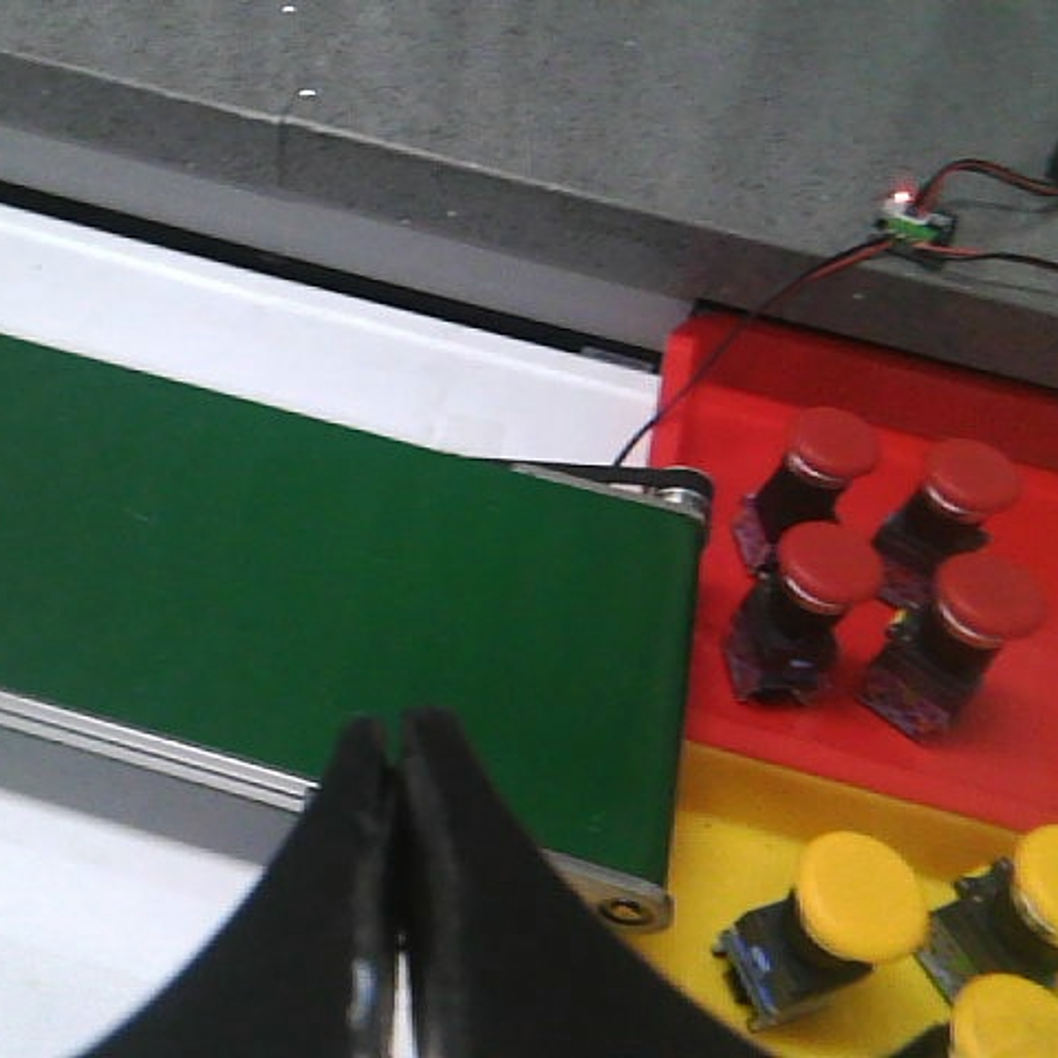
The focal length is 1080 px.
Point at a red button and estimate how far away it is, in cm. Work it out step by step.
Location: (832, 571)
Edge pixels: (796, 524), (856, 600)
Span in pixels = sqrt((856 - 796)^2 + (600 - 524)^2) = 97 px
Real span: about 3.5 cm
Distance from the camera = focal length * real span / span in pixels = 1080 * 3.5 / 97 = 39.0 cm
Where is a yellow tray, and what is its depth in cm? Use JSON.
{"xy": [750, 814], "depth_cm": 40.5}
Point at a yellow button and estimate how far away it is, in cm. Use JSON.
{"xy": [862, 909], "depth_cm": 31.2}
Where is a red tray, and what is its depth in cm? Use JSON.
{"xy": [1019, 761], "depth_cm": 43.6}
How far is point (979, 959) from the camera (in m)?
0.352
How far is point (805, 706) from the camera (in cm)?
44.4
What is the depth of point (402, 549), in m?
0.392
